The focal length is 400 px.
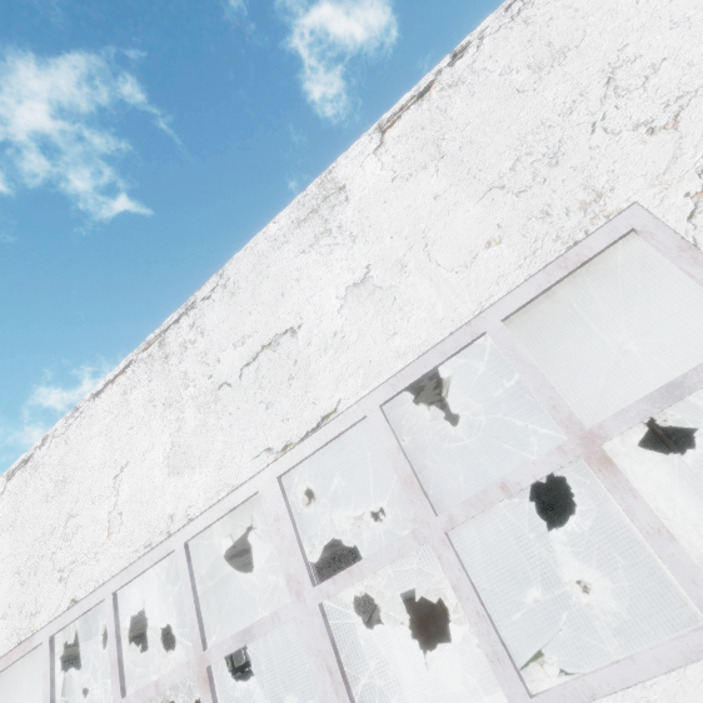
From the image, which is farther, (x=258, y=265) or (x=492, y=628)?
(x=258, y=265)

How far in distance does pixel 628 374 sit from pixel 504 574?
10.8m

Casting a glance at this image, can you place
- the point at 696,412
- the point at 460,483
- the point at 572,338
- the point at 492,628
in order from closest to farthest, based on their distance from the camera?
the point at 492,628, the point at 572,338, the point at 696,412, the point at 460,483

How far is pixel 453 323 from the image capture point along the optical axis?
347 centimetres

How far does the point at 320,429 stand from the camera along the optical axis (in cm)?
390

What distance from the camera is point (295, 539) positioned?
369cm

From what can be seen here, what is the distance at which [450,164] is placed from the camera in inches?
157

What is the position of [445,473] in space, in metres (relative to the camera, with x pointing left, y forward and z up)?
(-4.15, 17.41, -5.34)

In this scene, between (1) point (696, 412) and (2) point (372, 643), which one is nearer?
(2) point (372, 643)

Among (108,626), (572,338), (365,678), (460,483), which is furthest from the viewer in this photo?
(460,483)

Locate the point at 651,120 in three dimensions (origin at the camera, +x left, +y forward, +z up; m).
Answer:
(-2.35, 3.10, 1.81)

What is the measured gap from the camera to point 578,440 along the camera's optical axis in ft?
9.06

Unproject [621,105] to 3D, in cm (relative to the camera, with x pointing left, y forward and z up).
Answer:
(-222, 326, 202)

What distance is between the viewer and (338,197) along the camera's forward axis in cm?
468

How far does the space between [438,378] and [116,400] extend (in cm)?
608

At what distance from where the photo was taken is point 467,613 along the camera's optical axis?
281 cm

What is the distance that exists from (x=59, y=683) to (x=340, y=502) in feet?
31.3

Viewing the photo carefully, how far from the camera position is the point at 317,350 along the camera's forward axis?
13.7ft

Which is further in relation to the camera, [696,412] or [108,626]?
[696,412]

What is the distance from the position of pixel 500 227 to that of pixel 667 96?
152 cm

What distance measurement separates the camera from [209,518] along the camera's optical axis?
4.31 m

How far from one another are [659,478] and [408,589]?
44.6 ft

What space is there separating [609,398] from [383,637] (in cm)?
1498
